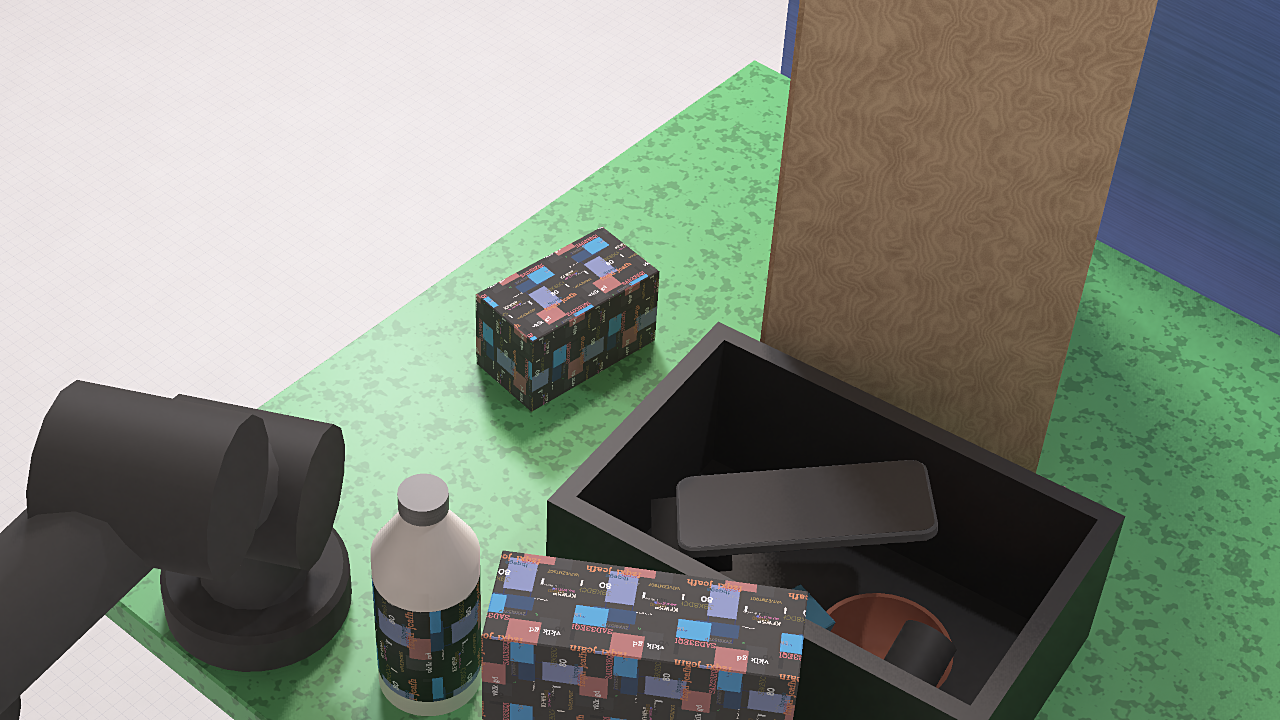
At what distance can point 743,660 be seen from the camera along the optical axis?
3.663 ft

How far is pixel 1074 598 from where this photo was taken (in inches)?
50.49

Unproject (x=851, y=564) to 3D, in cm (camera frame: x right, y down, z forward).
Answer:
(14.3, 13.9, 143.3)

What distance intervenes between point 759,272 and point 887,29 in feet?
1.359

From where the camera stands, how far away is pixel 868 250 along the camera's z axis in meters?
1.377

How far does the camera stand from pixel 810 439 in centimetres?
142.5

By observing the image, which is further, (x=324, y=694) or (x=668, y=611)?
(x=324, y=694)

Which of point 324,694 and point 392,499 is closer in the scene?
point 324,694

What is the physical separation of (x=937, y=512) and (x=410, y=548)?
1.199 feet

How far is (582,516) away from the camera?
51.08 inches

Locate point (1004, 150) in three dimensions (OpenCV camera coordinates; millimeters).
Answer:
(226, -130, 1307)

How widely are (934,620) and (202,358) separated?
1.424m

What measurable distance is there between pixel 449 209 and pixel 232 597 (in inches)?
59.42

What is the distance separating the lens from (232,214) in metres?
2.776

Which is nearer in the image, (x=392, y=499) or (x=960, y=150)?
(x=960, y=150)

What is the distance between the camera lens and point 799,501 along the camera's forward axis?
133.1cm

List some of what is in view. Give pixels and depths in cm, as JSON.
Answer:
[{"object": "bottle", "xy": [427, 602], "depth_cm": 125.3}]

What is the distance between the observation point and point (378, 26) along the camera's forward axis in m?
3.091
